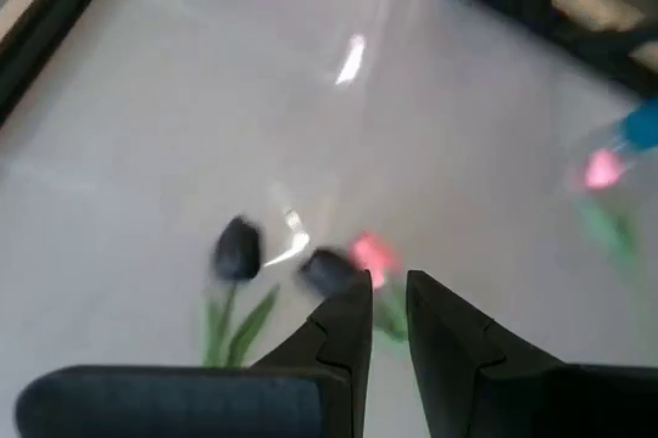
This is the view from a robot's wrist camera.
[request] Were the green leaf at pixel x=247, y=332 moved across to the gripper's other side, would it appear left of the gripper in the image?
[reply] no
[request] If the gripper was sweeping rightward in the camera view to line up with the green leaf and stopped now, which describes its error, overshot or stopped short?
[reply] overshot
